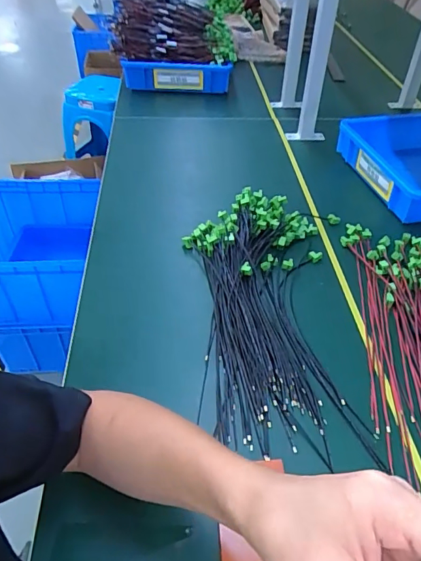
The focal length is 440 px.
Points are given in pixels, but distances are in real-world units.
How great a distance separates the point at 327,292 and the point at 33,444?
1.479 ft

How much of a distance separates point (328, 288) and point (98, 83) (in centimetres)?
136.0

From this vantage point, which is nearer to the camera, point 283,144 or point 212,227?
point 212,227

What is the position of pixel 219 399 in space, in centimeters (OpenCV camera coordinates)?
(1.1, 14.3, 52.9)

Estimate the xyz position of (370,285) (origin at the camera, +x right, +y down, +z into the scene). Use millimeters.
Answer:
(245, 7, 671)

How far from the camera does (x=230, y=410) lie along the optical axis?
51.7 centimetres

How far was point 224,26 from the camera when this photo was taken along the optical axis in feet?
3.74

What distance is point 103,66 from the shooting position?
1886 mm

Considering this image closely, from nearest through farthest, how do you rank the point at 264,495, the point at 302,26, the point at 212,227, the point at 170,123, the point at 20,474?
the point at 264,495 → the point at 20,474 → the point at 212,227 → the point at 170,123 → the point at 302,26

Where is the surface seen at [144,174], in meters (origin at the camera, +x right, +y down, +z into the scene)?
(-0.123, -0.199, 0.838)

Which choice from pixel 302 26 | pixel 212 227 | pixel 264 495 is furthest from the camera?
pixel 302 26

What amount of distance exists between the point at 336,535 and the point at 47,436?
0.882 feet

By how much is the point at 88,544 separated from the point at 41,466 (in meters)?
0.09

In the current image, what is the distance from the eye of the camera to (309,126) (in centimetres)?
106.0

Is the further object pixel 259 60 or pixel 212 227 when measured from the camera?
pixel 259 60

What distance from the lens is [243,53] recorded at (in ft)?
4.42

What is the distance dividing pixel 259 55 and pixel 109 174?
0.79 metres

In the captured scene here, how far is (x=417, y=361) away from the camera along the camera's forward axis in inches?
22.10

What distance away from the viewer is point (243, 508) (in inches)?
10.32

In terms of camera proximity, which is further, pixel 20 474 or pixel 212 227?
pixel 212 227

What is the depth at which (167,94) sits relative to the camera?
112.0 centimetres

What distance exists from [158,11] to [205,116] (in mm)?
253

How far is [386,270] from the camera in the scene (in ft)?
2.25
